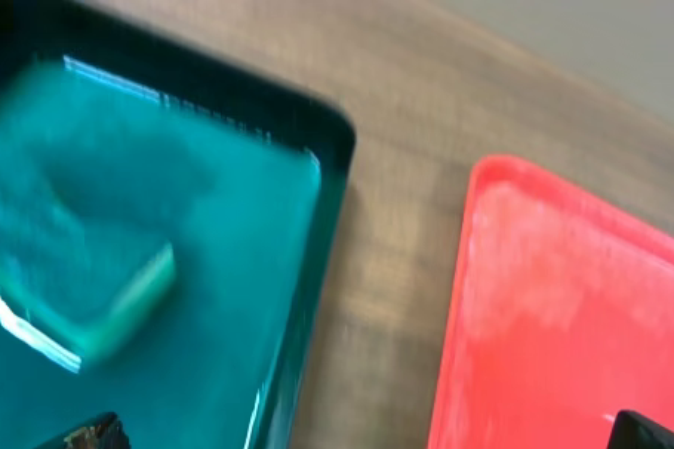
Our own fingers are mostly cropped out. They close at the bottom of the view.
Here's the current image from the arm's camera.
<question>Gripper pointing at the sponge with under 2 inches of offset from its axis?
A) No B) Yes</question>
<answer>A</answer>
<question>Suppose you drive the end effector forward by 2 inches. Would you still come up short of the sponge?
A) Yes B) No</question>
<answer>A</answer>
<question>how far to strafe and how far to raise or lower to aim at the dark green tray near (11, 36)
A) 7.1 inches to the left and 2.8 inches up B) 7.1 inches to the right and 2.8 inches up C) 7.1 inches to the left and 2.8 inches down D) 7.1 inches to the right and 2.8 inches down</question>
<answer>A</answer>
